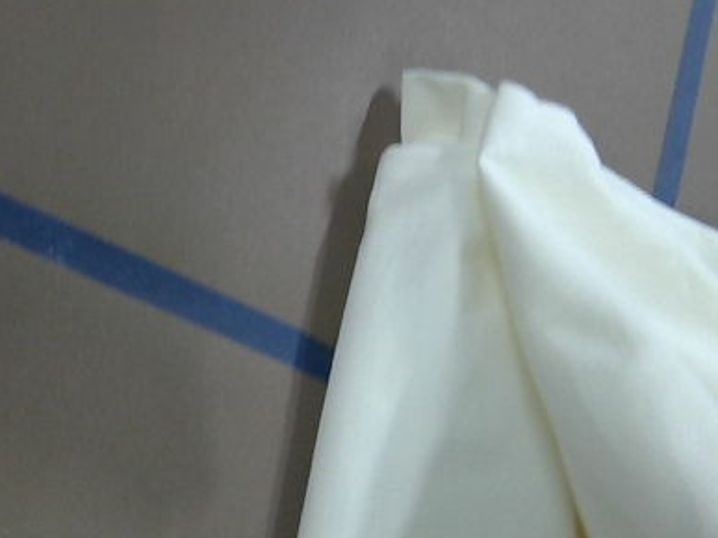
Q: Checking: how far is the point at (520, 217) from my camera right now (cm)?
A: 24.5
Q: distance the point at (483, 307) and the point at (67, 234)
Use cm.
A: 11.2
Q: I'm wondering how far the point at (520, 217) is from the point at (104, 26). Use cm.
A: 12.3
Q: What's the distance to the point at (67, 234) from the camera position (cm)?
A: 19.8
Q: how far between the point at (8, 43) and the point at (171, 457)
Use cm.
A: 10.6
